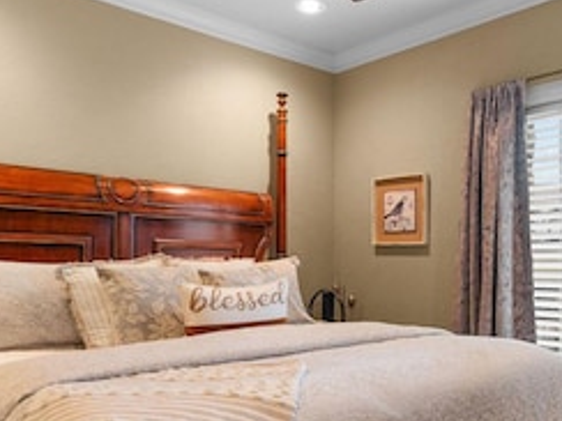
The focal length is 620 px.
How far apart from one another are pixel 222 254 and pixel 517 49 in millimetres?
2126

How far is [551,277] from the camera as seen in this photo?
327cm

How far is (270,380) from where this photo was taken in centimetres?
157

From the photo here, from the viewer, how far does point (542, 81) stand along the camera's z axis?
332cm

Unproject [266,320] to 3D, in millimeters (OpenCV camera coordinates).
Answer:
(-54, 498, 2731)

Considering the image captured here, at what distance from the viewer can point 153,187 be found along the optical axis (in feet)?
12.1

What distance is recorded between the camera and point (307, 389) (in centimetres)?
154

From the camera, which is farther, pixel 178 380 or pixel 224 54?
pixel 224 54

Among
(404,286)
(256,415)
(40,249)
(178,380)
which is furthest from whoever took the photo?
(404,286)

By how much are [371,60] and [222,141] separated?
4.04 feet

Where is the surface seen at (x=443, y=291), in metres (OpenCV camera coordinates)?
(1.04, 0.52, 3.78)

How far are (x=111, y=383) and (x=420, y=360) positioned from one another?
922mm

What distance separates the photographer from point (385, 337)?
2388 millimetres

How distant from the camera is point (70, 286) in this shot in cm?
275

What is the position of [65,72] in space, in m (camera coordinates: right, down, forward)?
(-1.12, -0.72, 3.53)

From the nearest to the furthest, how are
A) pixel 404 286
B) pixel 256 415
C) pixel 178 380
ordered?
pixel 256 415, pixel 178 380, pixel 404 286

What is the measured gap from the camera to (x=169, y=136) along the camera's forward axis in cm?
387

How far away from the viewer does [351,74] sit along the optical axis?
15.0ft

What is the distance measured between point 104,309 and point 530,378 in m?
1.76

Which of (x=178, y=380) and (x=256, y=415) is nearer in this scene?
(x=256, y=415)

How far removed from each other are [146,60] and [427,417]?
2.87m

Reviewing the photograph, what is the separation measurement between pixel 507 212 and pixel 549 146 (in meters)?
0.44

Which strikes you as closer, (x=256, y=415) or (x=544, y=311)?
(x=256, y=415)
